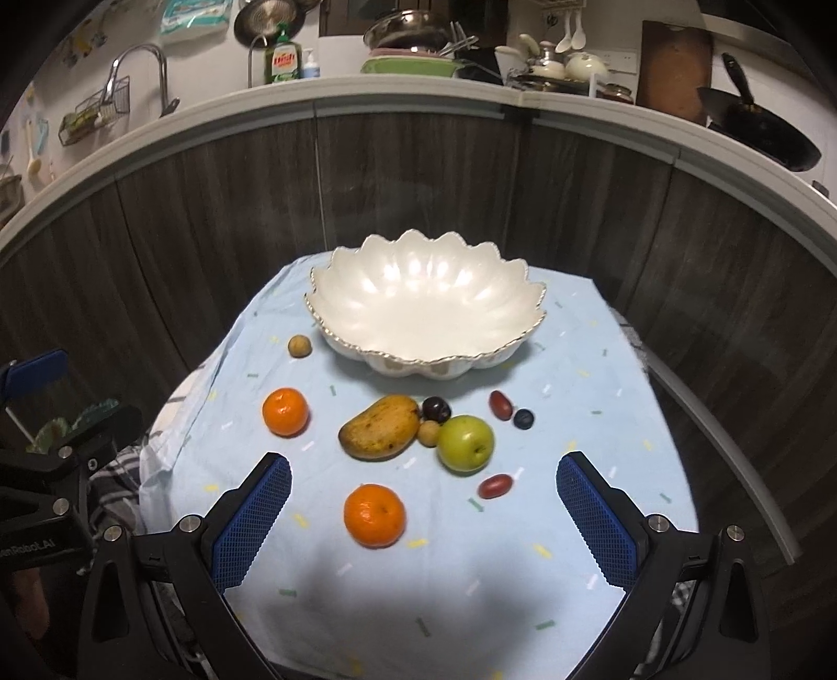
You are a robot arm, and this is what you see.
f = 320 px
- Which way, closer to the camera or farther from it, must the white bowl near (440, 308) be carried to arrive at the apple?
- closer
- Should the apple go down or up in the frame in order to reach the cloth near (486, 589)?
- down
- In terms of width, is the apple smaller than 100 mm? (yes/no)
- yes
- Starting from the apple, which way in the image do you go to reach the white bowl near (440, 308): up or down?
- up
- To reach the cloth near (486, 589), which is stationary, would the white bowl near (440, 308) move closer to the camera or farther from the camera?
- closer
